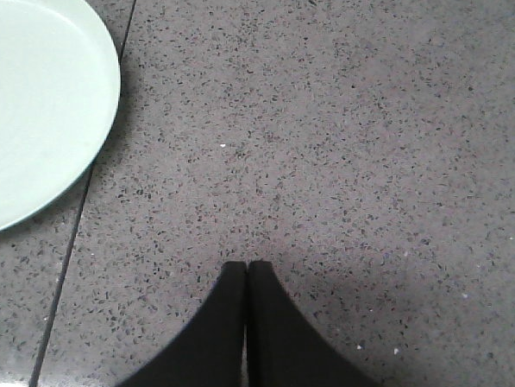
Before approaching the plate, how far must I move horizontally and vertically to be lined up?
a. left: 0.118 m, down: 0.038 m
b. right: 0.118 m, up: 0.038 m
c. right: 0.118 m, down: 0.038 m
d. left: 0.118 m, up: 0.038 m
d.
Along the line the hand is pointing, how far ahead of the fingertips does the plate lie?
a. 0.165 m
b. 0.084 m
a.
